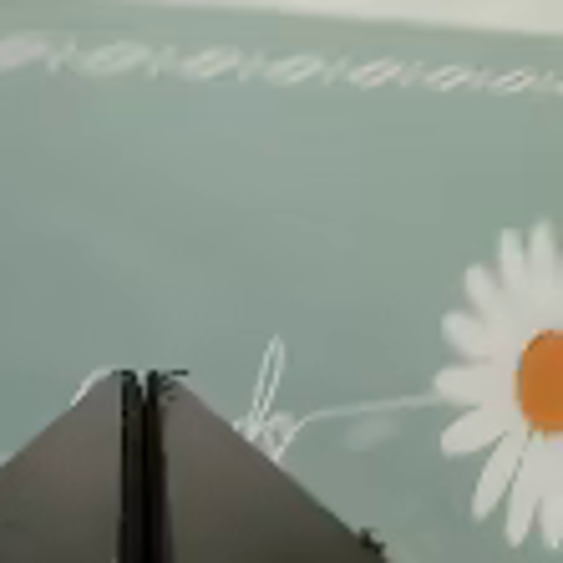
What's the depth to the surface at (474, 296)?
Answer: 47.2 cm
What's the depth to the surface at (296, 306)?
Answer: 42.1 cm
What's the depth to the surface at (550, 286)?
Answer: 49.6 cm
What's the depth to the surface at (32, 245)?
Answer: 36.2 cm
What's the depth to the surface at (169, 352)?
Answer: 39.1 cm
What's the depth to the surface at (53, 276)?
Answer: 36.6 cm
